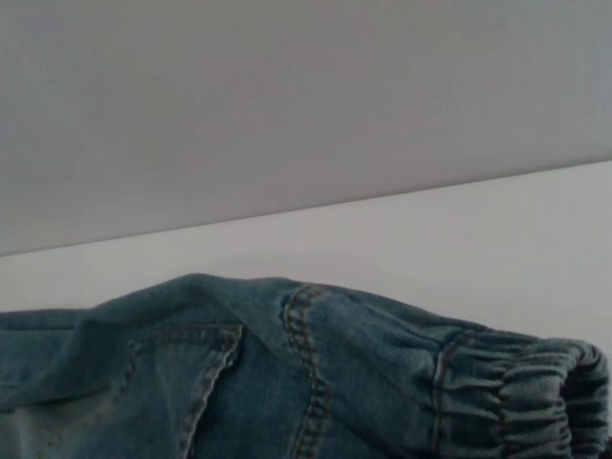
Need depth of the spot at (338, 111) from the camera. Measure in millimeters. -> I'd say 317 mm.
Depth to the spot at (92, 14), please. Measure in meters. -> I'd estimate 0.300 m.
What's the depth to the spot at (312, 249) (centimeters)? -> 34.7 cm, roughly.
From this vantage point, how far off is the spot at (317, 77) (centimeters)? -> That's 30.4 cm.
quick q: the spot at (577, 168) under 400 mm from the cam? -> yes
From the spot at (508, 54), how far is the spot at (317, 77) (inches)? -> Close to 3.7 in.
